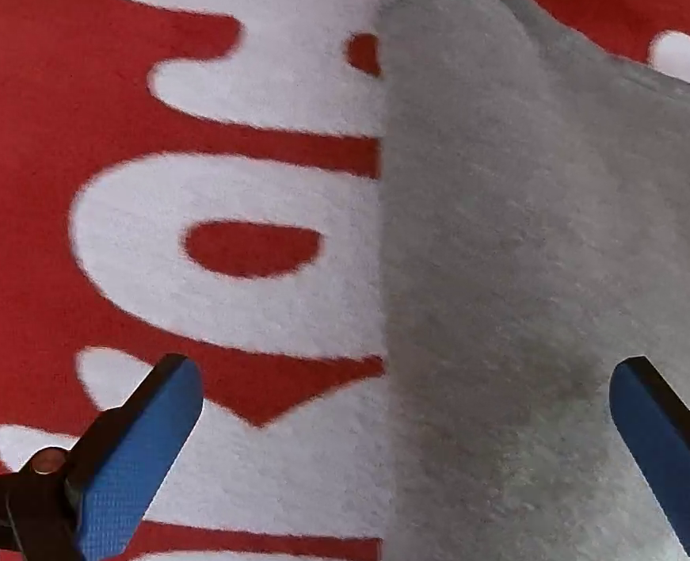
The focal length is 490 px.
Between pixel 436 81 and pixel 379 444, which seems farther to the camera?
pixel 379 444

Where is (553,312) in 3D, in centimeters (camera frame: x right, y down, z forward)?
(5.6, 1.0, 12.5)

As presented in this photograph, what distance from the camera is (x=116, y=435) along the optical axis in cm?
8.1

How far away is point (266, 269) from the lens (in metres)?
0.162

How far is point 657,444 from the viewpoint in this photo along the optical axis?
0.077 metres

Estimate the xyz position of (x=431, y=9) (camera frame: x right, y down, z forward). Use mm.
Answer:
(27, -88, 140)

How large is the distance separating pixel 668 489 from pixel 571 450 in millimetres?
48

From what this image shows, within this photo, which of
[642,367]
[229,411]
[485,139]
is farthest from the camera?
[229,411]

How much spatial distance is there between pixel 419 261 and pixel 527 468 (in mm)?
65

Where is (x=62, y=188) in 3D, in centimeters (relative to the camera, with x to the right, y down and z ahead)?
(-10.3, -2.9, 15.4)

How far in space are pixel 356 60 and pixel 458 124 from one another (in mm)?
60

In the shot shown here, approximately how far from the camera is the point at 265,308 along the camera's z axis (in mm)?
160

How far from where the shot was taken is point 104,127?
157mm

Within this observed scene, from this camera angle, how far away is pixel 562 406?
0.391 ft

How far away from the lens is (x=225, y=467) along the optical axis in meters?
0.154

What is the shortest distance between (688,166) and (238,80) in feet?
0.602

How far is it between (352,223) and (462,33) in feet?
0.240

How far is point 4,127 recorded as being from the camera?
0.151 metres

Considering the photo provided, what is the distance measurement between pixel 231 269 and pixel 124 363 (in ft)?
0.163

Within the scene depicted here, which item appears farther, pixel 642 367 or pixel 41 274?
pixel 41 274

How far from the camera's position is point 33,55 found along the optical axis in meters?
0.154

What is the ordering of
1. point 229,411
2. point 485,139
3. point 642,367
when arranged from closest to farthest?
point 642,367 → point 485,139 → point 229,411

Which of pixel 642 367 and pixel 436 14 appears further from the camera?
pixel 436 14
